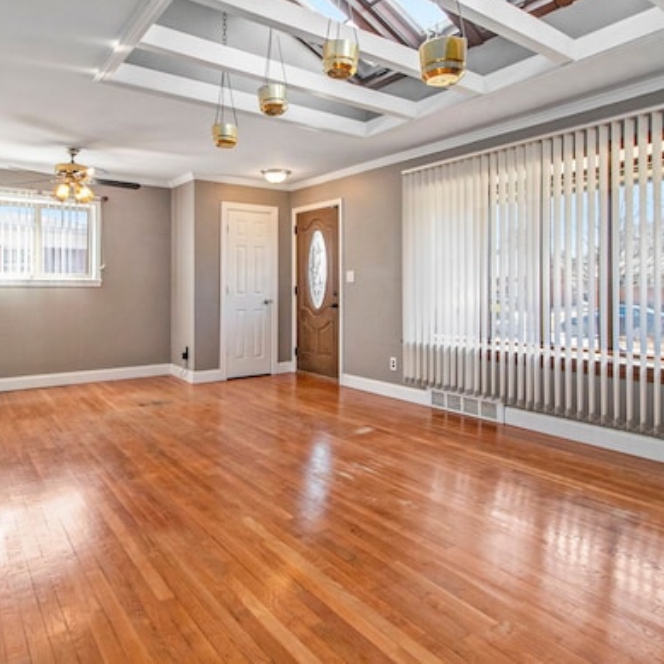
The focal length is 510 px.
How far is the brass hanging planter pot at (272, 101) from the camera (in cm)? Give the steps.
Opposite edges: (272, 82), (272, 117)
True span ≈ 21.8 cm
Span in the image = 117 - 82 = 35 px
Distance from the camera = focal length * true span / span in the image = 510 * 21.8 / 35 = 317.7 cm
